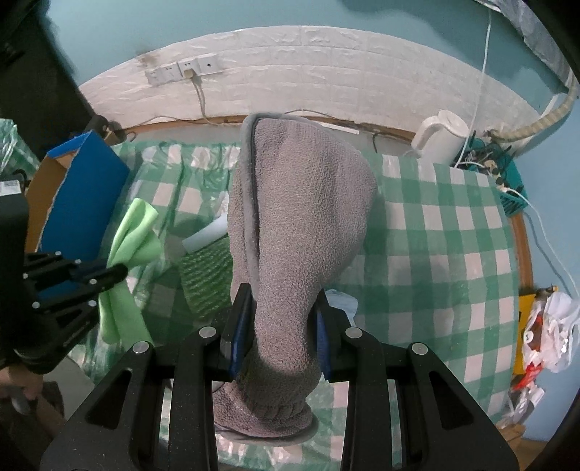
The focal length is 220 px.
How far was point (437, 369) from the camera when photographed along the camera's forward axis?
0.164ft

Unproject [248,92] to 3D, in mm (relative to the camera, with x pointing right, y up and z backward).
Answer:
(-120, 529, -707)

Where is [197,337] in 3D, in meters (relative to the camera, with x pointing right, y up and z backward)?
(-0.031, -0.038, -0.073)

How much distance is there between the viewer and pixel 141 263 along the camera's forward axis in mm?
193

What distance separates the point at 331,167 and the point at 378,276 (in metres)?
0.16

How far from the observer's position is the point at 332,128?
0.78 meters

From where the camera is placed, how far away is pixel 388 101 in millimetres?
619

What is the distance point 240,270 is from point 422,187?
0.27m

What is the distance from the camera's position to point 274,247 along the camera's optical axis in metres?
0.10

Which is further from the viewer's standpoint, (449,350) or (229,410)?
(449,350)

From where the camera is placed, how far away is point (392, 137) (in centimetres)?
75.4

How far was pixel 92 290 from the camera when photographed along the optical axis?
5.22 inches

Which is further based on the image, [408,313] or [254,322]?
[408,313]

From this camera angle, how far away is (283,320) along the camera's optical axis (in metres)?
0.09

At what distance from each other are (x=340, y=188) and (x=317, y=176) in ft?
0.05

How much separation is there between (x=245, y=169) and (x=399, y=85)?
2.458 ft

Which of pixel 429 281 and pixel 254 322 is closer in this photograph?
pixel 254 322

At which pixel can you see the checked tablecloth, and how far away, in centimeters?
(453, 236), 23.6 centimeters

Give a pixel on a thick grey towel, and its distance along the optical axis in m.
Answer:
(301,203), 0.110 m
